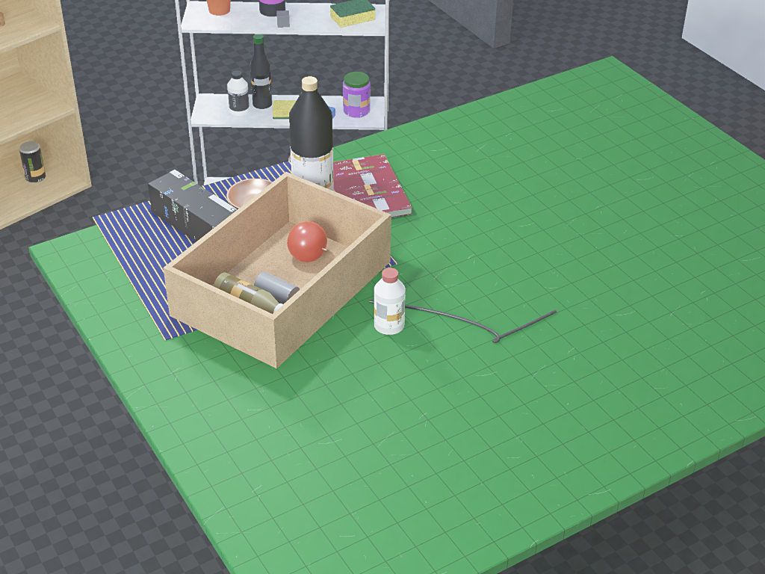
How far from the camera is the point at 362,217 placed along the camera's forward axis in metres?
2.543

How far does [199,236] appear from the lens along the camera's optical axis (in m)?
2.605

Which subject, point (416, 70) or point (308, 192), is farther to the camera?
point (416, 70)

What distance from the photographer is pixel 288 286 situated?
2450mm

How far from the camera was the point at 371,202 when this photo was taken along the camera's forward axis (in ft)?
8.896

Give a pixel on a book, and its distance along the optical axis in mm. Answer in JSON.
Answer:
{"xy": [371, 184], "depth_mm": 2762}

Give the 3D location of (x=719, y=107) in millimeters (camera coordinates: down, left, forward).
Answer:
(-634, -1195, 4488)

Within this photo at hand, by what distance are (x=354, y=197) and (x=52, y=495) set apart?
1.093 m

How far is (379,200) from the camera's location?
2716mm

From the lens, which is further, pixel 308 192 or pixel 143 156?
pixel 143 156

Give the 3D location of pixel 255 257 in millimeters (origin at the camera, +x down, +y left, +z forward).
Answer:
(-60, 258, 2587)

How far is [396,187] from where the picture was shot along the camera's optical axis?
2754 mm

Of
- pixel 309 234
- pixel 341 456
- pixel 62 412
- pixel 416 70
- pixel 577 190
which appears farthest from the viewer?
pixel 416 70

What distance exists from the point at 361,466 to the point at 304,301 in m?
0.345

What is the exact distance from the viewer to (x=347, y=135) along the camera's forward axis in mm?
4332

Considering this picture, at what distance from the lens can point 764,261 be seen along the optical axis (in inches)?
102.41

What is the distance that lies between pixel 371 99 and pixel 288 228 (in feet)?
4.360

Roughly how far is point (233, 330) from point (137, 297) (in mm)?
256
